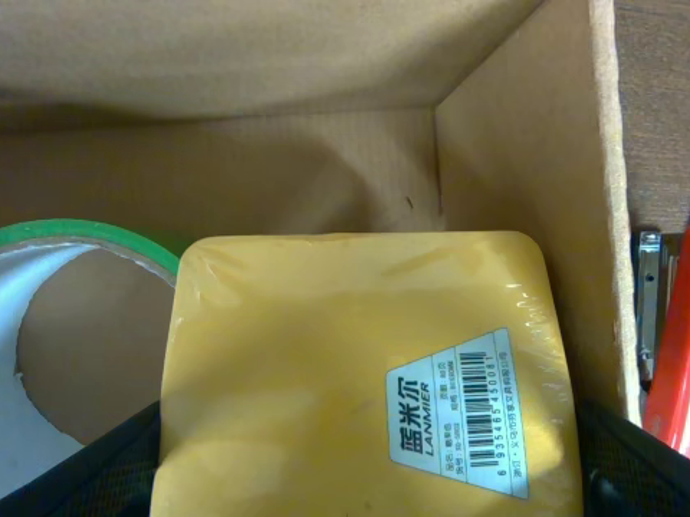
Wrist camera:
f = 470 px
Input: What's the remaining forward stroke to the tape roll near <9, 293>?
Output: approximately 5.1cm
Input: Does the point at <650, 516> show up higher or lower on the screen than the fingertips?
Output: lower
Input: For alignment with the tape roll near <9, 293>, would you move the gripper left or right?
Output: left
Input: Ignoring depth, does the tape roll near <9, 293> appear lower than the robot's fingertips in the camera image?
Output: no
